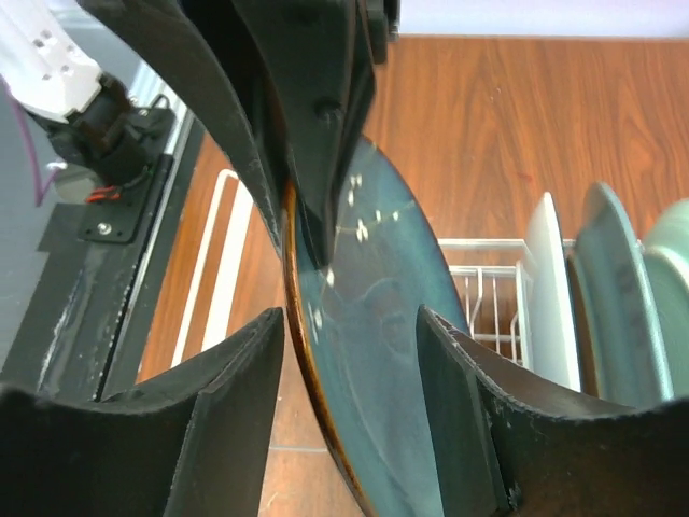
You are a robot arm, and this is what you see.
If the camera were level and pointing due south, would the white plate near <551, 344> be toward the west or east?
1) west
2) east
1
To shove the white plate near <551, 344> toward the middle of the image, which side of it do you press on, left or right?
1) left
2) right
2
